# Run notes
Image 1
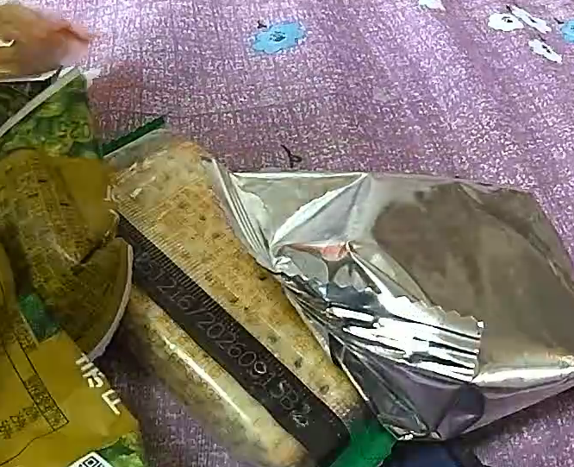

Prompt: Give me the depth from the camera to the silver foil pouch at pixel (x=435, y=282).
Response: 93 mm.

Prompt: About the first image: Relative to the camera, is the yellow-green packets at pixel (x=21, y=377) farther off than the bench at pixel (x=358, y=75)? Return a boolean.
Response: False

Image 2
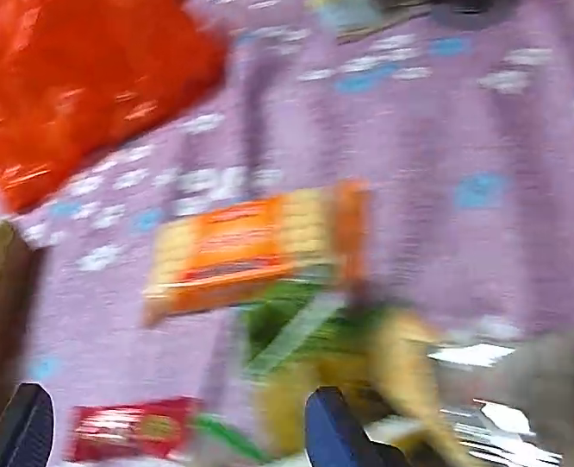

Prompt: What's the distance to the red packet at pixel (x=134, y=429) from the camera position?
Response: 239 mm.

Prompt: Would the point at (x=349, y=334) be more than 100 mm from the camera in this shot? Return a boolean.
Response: True

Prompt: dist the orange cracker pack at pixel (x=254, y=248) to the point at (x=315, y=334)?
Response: 87 mm.

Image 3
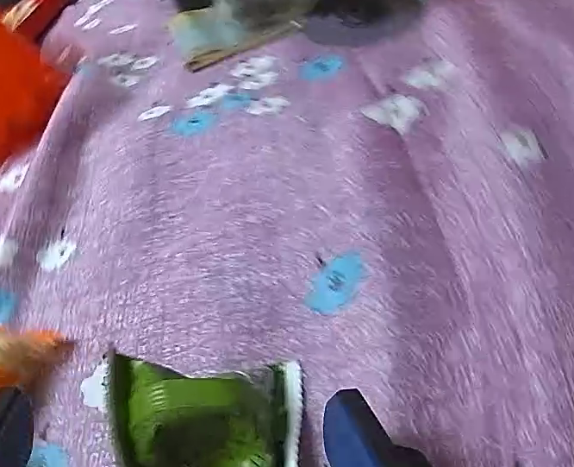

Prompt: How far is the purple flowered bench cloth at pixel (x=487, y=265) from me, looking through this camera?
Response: 167 mm.

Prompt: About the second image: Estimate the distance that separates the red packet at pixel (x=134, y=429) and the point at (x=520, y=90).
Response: 297 mm.

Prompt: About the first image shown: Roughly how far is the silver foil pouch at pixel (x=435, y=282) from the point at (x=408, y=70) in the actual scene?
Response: 136 mm.

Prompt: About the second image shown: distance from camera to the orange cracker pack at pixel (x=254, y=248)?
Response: 273 mm.

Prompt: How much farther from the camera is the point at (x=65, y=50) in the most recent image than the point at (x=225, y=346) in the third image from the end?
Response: 348 mm.

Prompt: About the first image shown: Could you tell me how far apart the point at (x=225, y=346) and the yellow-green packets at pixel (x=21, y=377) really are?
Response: 41 mm.

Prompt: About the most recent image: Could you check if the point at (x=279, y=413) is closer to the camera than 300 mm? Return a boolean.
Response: True

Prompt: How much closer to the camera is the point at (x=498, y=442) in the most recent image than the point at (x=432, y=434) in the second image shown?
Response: 40 mm.

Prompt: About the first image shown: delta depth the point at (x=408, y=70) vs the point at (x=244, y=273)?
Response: 90 mm.

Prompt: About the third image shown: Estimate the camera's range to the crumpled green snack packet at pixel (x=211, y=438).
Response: 135 mm.

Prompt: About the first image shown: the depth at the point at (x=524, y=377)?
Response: 90 mm.

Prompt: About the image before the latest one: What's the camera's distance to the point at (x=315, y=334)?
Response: 197 mm.

